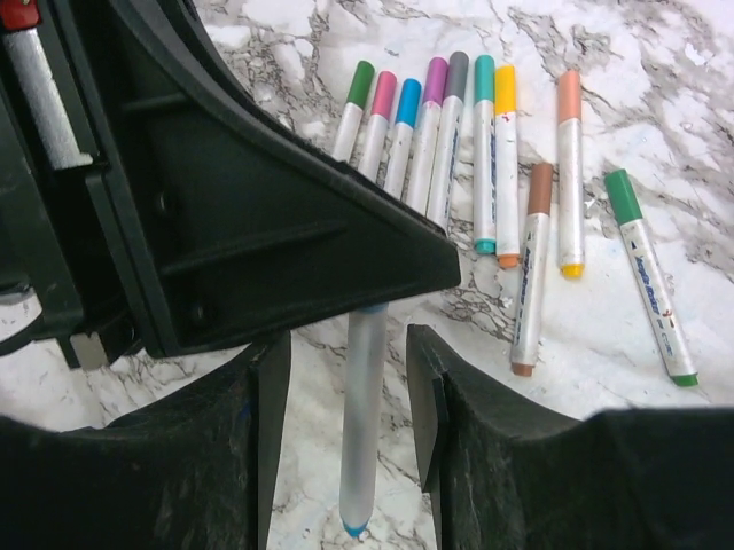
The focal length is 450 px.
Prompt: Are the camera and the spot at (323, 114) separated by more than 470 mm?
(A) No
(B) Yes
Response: A

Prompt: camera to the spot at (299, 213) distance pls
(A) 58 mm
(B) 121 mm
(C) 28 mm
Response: B

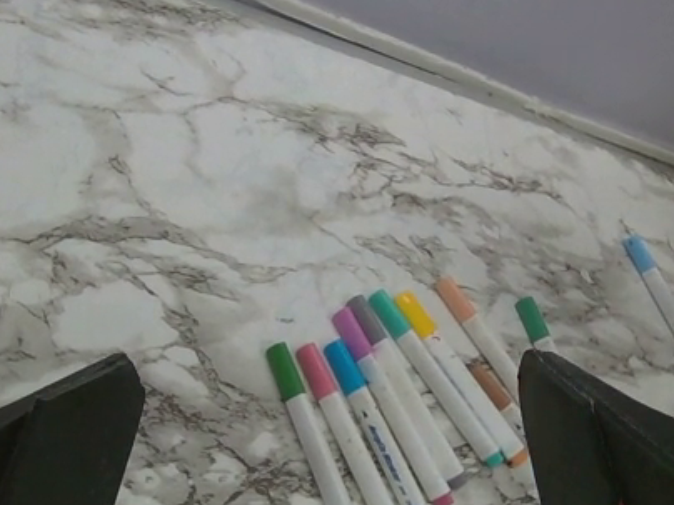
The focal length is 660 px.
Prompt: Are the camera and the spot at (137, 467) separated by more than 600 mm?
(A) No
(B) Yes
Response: A

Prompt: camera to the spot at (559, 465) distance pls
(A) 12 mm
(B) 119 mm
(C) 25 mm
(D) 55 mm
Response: B

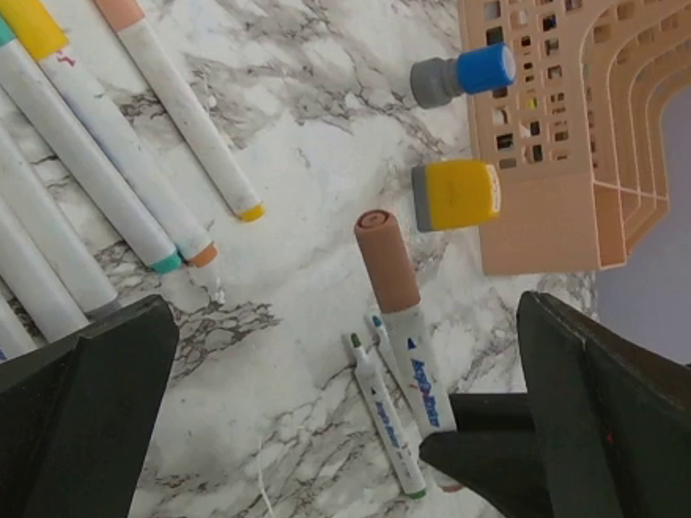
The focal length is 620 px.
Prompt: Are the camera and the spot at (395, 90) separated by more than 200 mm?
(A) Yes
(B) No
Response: A

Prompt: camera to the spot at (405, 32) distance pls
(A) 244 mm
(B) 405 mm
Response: B

